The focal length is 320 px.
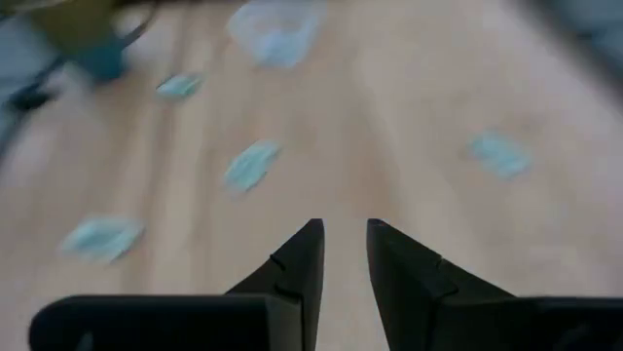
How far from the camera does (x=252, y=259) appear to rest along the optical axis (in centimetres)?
26.8

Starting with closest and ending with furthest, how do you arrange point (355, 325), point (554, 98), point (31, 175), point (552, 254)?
1. point (355, 325)
2. point (552, 254)
3. point (31, 175)
4. point (554, 98)

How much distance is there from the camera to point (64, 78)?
16.41 inches

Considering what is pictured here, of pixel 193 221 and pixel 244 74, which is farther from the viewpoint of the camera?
pixel 244 74

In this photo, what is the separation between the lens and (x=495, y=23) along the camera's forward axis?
46.7cm

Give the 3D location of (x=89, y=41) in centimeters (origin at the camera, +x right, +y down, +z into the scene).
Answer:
(-25.4, -15.3, 35.3)

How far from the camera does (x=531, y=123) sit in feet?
1.153

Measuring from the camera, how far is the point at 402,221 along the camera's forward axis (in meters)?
0.286

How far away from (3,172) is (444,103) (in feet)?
1.616

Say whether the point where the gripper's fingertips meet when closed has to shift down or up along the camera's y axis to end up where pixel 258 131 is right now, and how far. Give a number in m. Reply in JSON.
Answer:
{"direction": "up", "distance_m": 0.069}

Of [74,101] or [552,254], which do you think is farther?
[74,101]

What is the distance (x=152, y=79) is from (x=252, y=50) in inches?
5.41

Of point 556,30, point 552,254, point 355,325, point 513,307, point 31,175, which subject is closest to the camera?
point 513,307

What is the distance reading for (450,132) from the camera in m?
0.346

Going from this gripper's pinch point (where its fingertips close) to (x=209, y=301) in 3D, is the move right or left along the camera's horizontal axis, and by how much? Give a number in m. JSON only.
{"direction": "left", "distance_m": 0.022}

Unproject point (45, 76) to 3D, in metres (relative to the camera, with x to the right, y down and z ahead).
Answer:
(-0.362, -0.135, 0.420)

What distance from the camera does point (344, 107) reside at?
0.371 meters

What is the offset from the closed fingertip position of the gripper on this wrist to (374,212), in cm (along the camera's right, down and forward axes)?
(4.7, 1.5, 18.3)

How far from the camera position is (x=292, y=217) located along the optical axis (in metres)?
0.290

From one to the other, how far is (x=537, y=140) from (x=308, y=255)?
14.33 inches

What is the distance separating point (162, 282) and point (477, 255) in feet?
0.875

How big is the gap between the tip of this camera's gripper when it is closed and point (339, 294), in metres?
0.161

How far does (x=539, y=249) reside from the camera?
0.269m

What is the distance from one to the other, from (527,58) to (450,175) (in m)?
0.243

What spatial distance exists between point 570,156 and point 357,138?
0.728 ft

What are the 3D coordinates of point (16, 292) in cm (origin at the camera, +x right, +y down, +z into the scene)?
(-24.5, 9.5, 25.7)

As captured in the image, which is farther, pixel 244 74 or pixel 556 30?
pixel 556 30
